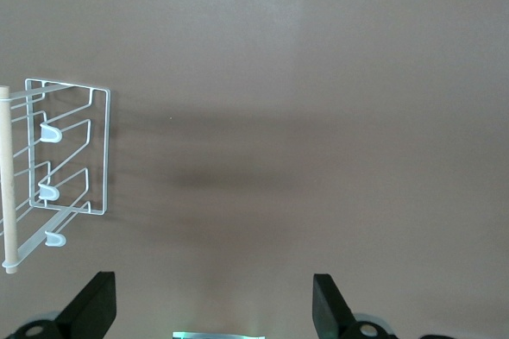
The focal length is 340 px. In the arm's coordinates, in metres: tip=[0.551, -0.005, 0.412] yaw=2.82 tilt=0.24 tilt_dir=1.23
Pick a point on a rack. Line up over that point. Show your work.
Rack: at (47, 187)
Going straight down, the gripper lands at: (231, 108)
Gap right in the image ≈ -0.237 m
Gap up in the image ≈ -0.065 m
Image right, in the arm's axes = (cos(yaw), sin(yaw)) = (cos(2.82), sin(2.82)) = (-0.949, 0.316)
Image up, in the arm's axes = (-sin(yaw), cos(yaw)) = (-0.316, -0.949)
Move = gap right · image right + gap up · image up = -0.237 · (-0.949, 0.316) + (-0.065) · (-0.316, -0.949) = (0.245, -0.013) m
New position = tip + move = (0.551, -0.005) + (0.245, -0.013) = (0.796, -0.018) m
Length of the move = √(0.245² + (-0.013)²) = 0.245 m
Lined up to begin with (within 0.02 m)? 0.245 ≥ 0.02, so no
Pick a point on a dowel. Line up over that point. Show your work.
Dowel: at (2, 91)
Going straight down, the gripper lands at: (231, 108)
Gap right in the image ≈ -0.258 m
Gap up in the image ≈ 0.060 m
Image right, in the arm's axes = (cos(yaw), sin(yaw)) = (cos(2.82), sin(2.82)) = (-0.949, 0.316)
Image up, in the arm's axes = (-sin(yaw), cos(yaw)) = (-0.316, -0.949)
Move = gap right · image right + gap up · image up = -0.258 · (-0.949, 0.316) + 0.060 · (-0.316, -0.949) = (0.226, -0.138) m
New position = tip + move = (0.551, -0.005) + (0.226, -0.138) = (0.777, -0.143) m
Length of the move = √(0.226² + (-0.138)²) = 0.265 m
Lined up to begin with (within 0.02 m)? 0.265 ≥ 0.02, so no
